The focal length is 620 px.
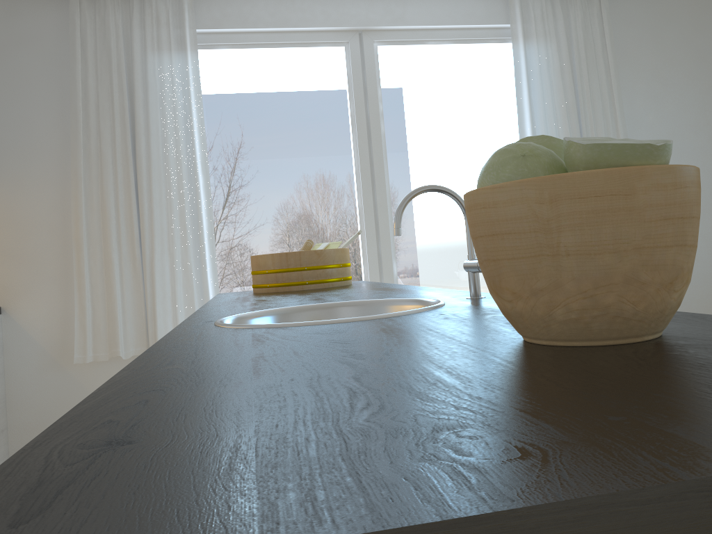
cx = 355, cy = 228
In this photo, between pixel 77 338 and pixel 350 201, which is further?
pixel 350 201

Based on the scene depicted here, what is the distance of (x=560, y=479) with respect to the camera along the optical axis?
0.75ft

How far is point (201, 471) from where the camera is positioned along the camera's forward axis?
10.7 inches

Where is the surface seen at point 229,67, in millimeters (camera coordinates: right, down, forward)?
(-766, -968, 3716)

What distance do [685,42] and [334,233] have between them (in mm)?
2719

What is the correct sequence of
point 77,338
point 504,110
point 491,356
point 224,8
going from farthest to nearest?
point 504,110, point 224,8, point 77,338, point 491,356

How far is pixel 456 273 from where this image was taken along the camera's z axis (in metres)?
3.88

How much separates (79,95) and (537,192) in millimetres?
3427

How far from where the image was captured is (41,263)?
133 inches

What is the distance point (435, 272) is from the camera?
12.6 feet

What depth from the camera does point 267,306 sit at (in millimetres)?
1411

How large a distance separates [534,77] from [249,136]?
183 cm

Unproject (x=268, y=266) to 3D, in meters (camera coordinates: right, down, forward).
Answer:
(-0.31, 0.14, 2.19)

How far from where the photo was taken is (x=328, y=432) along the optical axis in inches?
12.5

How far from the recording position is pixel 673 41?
415 cm

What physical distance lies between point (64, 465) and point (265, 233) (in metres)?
3.42

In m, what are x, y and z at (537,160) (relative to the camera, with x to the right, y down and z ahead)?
(0.16, -0.06, 0.53)

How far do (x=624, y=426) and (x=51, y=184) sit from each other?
11.9ft

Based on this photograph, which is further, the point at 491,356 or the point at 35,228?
the point at 35,228

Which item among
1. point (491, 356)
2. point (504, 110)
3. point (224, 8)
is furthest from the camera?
point (504, 110)

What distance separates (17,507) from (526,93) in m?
3.94

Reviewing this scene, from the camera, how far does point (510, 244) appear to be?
0.51 metres

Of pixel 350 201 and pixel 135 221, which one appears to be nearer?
pixel 135 221
